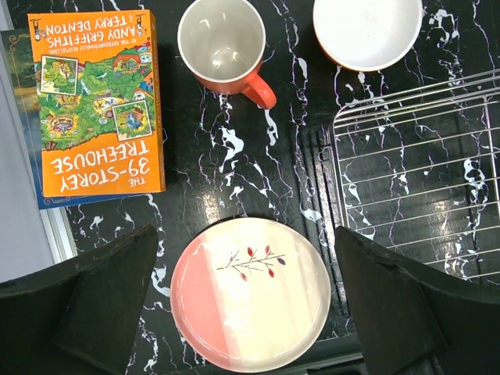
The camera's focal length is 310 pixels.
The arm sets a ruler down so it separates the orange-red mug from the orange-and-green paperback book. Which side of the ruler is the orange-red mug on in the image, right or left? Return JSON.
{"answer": "right"}
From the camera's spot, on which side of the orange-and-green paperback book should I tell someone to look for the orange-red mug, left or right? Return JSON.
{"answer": "right"}
